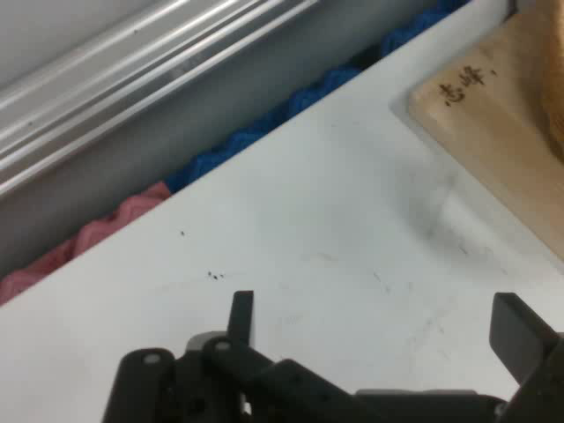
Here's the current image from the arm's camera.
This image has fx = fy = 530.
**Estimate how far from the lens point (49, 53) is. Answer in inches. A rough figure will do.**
15 inches.

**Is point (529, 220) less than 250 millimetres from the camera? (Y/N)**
N.

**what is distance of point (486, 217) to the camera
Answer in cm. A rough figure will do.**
38 centimetres.

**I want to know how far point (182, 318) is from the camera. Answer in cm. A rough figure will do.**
35 centimetres.

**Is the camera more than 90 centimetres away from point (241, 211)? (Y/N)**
N.

